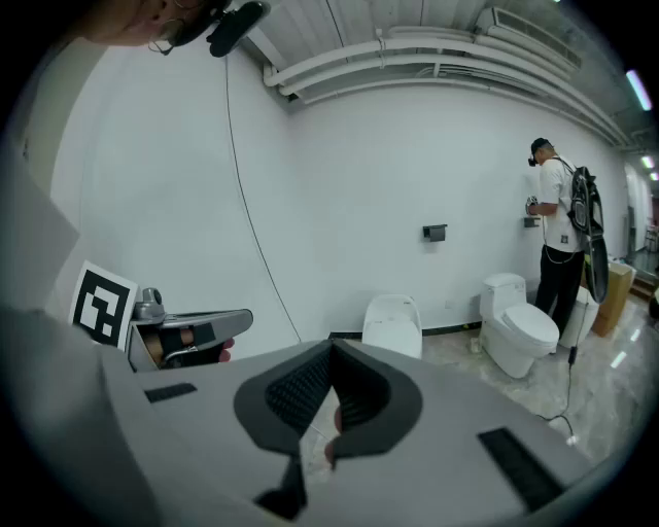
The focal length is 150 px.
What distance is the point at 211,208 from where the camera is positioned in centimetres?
54.2

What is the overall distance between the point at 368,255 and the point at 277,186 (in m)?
0.943

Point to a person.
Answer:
(556, 231)

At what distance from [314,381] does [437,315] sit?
1679 millimetres

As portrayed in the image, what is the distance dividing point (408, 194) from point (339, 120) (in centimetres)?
94.8

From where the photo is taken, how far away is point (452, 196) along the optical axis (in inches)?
42.14

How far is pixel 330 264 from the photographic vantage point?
1.500 m

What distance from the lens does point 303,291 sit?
123.0cm

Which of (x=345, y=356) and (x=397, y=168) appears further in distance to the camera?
(x=397, y=168)

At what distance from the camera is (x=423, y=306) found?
4.420 feet

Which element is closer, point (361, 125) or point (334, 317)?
point (361, 125)

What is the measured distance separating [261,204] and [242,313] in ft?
2.884

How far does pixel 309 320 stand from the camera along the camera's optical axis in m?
1.261

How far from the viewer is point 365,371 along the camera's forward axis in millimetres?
70

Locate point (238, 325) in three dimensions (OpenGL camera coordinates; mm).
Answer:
(-102, -67, -147)

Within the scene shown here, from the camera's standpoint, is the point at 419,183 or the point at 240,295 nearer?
the point at 240,295

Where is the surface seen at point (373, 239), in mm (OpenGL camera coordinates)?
(354, 219, -1342)

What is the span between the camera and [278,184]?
1052mm
